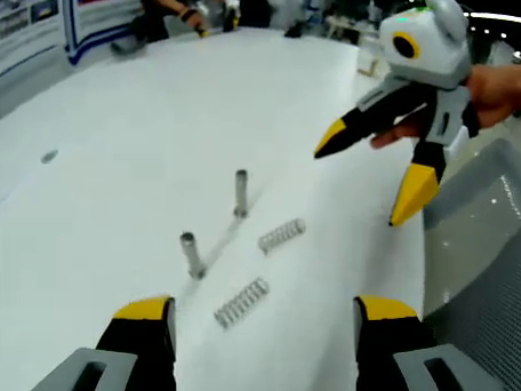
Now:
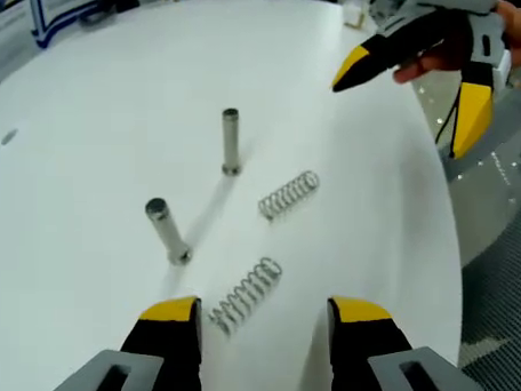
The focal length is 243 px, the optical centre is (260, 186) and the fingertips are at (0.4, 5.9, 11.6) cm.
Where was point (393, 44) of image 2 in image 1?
[369, 116]
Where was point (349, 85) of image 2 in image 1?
[328, 152]
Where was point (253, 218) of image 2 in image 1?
[253, 250]
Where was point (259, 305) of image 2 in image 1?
[251, 311]
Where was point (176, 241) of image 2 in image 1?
[196, 262]
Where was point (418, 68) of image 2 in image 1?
[392, 135]
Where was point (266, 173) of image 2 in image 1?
[268, 215]
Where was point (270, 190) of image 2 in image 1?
[267, 230]
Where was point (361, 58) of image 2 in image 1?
[339, 131]
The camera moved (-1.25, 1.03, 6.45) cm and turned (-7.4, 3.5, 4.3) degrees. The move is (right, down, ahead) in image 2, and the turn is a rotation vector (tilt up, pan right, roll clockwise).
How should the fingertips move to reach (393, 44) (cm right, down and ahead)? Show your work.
Same point in image 1: (369, 116)
Lens distortion: too large to triangulate
Depth by eye ≈ 15.4 cm
Right of the camera ≈ 11.1 cm
Down from the camera ≈ -11.8 cm
From the fingertips = (right, down, depth) − fingertips = (11.1, -11.8, 15.4) − (0.4, 5.9, 11.6) = (10.7, -17.7, 3.8) cm
Between the fingers? no
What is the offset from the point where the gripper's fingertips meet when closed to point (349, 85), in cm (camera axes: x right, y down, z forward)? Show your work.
Same point in image 1: (328, 152)
Lens distortion: too large to triangulate
Depth by eye ≈ 18.2 cm
Right of the camera ≈ 7.4 cm
Down from the camera ≈ -8.5 cm
From the fingertips = (right, down, depth) − fingertips = (7.4, -8.5, 18.2) − (0.4, 5.9, 11.6) = (7.0, -14.4, 6.6) cm
Between the fingers? no
